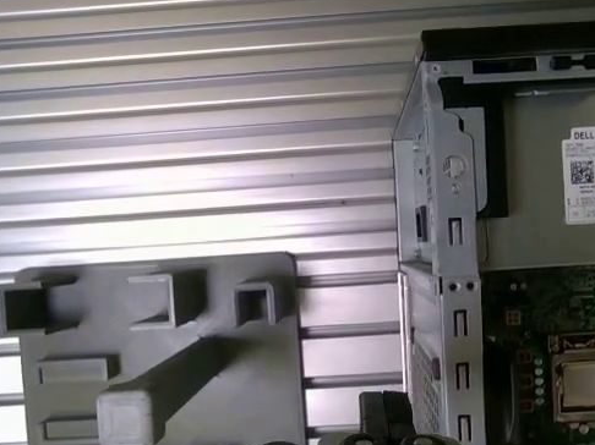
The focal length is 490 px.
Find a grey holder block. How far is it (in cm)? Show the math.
Pixel: (181, 287)
Opposite edges: (166, 272), (170, 328)
Size in the image = √((170 − 166)² + (328 − 272)²) = 56 px
Physical size ≈ 3.9 cm
Distance from the camera = focal length × physical size ÷ size in the image = 490 × 3.9 ÷ 56 = 34.1 cm
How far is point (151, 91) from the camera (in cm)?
36.9
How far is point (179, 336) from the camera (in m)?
0.369
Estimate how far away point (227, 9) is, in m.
0.365
